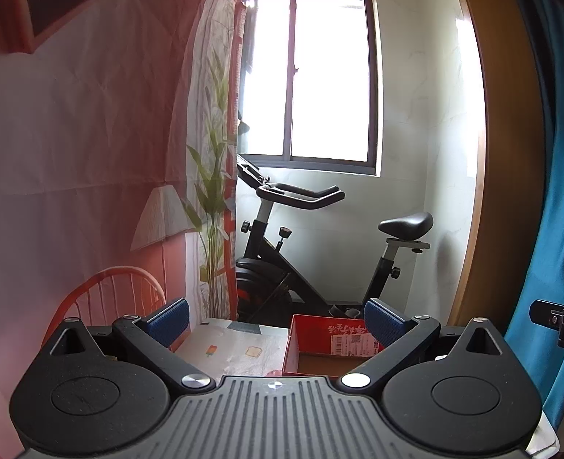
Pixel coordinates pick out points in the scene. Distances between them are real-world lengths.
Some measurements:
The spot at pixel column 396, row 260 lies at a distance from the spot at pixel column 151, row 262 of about 125.1cm.
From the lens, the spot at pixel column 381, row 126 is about 129.6cm away.
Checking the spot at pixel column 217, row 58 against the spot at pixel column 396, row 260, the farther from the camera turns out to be the spot at pixel column 396, row 260.
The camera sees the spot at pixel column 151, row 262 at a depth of 52.3cm.
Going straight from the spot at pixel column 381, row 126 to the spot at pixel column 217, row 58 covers 92.9cm.
